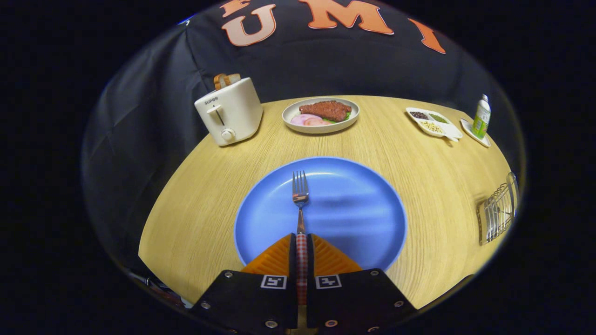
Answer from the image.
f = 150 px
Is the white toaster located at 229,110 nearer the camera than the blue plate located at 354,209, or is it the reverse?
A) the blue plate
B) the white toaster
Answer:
A) the blue plate
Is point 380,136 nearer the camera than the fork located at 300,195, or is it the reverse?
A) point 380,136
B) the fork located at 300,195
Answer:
B) the fork located at 300,195
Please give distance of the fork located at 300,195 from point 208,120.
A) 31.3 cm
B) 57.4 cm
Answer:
A) 31.3 cm
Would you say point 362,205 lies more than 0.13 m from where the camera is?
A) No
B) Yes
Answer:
B) Yes
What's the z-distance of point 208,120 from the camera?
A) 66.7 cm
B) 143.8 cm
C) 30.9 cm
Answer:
C) 30.9 cm
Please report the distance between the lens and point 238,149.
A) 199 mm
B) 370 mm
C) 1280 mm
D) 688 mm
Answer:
B) 370 mm
